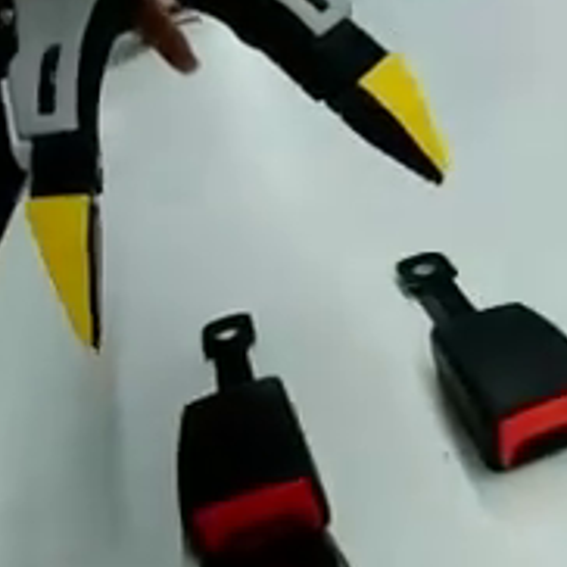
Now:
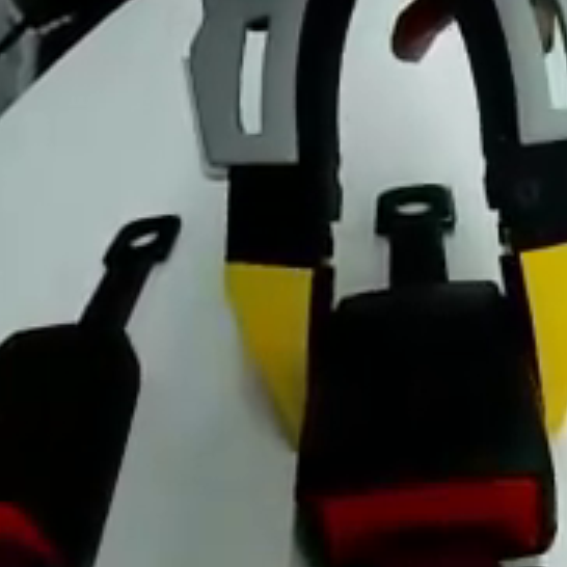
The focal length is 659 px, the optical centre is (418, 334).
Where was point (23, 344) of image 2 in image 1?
[204, 400]
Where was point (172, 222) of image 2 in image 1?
[237, 315]
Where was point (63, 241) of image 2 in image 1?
[138, 348]
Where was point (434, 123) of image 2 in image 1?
[386, 214]
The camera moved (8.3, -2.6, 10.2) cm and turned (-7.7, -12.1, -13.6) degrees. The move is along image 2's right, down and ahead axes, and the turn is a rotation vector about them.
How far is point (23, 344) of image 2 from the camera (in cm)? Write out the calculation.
In image 1: (204, 400)
Lens distortion: too large to triangulate
Depth by eye ≈ 16.6 cm
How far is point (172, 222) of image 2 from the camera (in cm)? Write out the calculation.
In image 1: (237, 315)
Lens distortion: too large to triangulate
Depth by eye ≈ 24.2 cm
